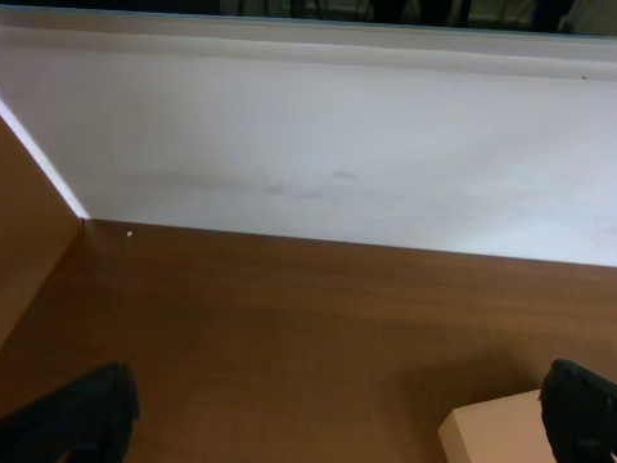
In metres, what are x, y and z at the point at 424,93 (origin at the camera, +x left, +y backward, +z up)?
(-0.151, -0.529, 0.179)

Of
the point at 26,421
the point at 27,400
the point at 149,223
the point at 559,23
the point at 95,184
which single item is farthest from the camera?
the point at 149,223

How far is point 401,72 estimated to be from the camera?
514 millimetres

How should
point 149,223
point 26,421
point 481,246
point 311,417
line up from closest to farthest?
point 26,421
point 311,417
point 481,246
point 149,223

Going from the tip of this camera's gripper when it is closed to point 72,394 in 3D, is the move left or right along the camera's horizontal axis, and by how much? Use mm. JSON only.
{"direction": "left", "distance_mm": 50}

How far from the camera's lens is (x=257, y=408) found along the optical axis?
2.017 feet

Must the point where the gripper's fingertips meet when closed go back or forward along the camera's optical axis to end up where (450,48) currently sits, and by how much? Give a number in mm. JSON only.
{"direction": "forward", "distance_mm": 384}

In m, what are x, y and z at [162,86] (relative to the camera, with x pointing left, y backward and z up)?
(0.202, -0.600, 0.202)

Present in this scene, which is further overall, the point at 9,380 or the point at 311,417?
the point at 9,380

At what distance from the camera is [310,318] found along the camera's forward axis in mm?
704

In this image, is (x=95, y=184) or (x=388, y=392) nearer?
(x=388, y=392)

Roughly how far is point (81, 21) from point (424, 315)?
647 mm

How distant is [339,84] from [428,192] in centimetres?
23.3

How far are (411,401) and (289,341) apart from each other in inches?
8.31

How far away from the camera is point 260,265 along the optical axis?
78.1 centimetres

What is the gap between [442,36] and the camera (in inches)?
18.90

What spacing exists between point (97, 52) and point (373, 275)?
0.54 m

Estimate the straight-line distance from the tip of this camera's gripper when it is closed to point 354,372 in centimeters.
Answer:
57.7

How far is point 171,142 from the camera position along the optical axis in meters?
0.68

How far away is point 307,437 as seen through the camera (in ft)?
1.91

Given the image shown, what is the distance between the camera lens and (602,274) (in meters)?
0.72

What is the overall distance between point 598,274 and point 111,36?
2.831ft

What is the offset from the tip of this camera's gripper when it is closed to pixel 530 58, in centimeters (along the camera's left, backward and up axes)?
(-25.3, -37.2, 23.8)

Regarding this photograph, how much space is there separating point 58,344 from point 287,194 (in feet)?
1.45

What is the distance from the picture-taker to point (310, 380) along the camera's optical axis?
25.00 inches

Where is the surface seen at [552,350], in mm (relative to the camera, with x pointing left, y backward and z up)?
(-391, -634, -191)

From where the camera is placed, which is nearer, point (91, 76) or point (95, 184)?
point (91, 76)
